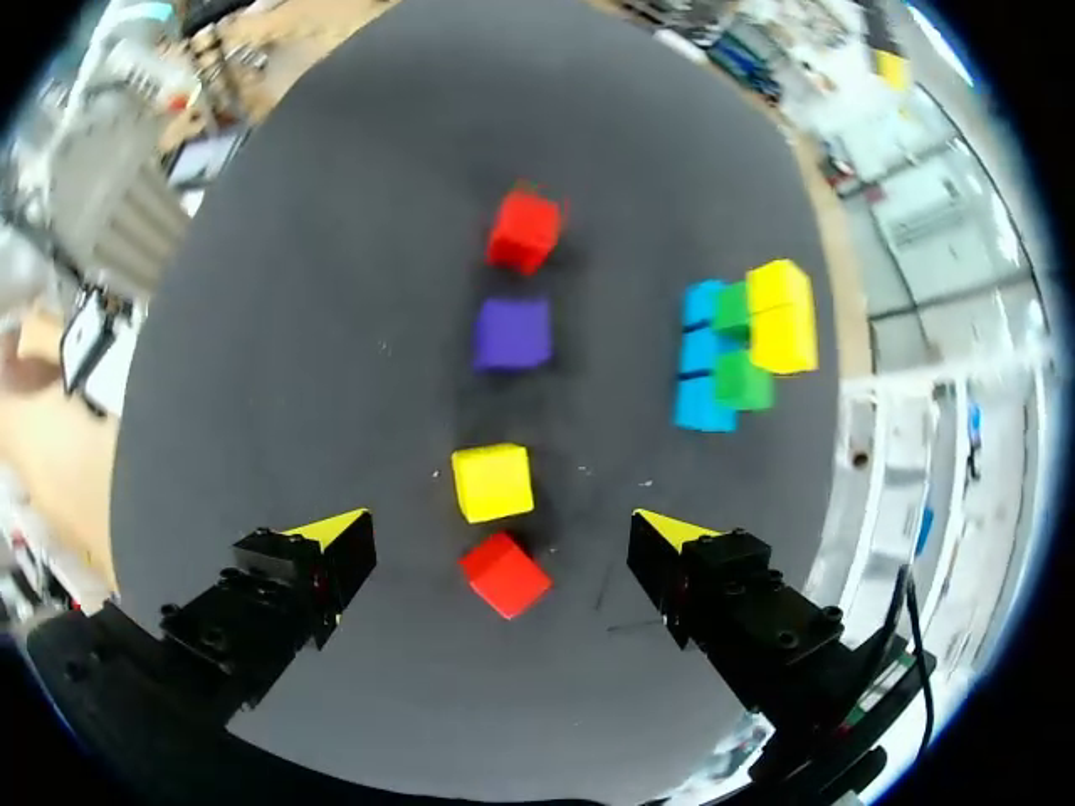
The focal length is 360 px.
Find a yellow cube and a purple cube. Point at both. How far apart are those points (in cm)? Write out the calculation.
Yellow cube: at (494, 491), depth ≈ 14.8 cm
Purple cube: at (513, 336), depth ≈ 15.8 cm
Difference across the image ≈ 6.8 cm
Depth difference = 15.8 - 14.8 = 1.0 cm
Straight-line distance = √(difference across the image² + depth difference²) = √(6.8² + 1.0²) = 6.9 cm
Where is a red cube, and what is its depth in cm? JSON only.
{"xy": [506, 578], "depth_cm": 14.6}
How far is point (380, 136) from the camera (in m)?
0.178
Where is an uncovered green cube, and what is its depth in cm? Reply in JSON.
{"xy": [744, 385], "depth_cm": 17.2}
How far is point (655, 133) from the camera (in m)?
0.245
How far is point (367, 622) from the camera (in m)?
0.154
